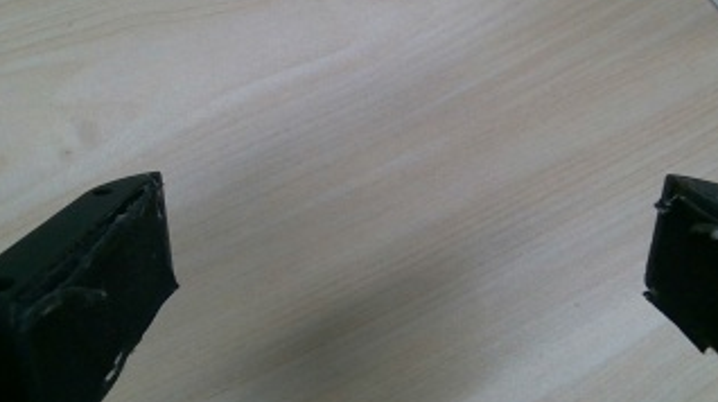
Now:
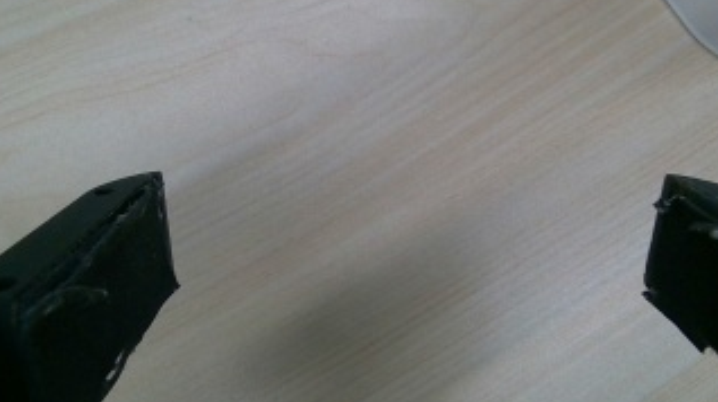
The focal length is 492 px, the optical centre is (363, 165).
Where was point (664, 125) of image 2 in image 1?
[688, 82]
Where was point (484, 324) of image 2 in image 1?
[516, 246]
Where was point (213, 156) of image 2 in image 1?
[270, 79]
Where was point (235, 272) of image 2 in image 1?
[286, 183]
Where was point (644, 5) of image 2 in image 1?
out of view
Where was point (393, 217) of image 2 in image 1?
[435, 145]
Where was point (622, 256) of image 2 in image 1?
[646, 195]
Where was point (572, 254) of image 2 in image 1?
[600, 189]
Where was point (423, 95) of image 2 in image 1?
[465, 40]
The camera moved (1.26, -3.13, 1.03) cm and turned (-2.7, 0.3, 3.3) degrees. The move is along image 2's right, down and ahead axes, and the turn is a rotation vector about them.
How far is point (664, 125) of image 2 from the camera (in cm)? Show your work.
Same point in image 1: (688, 82)
Lens distortion: small
Without the rotation = (688, 82) rotated by (2.7, -0.3, -3.3) degrees = (682, 40)
Parallax in y = 40 - 125 = -85 px
Pixels from centre = 40 - 165 = -125 px
Depth = (focal length * move down - pixels from centre * move ahead) / parallax = (492 * (-3.13) - (-125) * 1.03) / (-85) = (-1539.96 - (-128.75)) / (-85) = -1411.21 / (-85) = 16.6 cm
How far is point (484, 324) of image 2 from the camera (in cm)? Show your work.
Same point in image 1: (516, 246)
Lens distortion: small
Without the rotation = (516, 246) rotated by (2.7, -0.3, -3.3) degrees = (516, 213)
Parallax in y = 213 - 324 = -111 px
Pixels from centre = 213 - 165 = 48 px
Depth = (focal length * move down - pixels from centre * move ahead) / parallax = (492 * (-3.13) - 48 * 1.03) / (-111) = (-1539.96 - 49.44) / (-111) = -1589.4 / (-111) = 14.3 cm
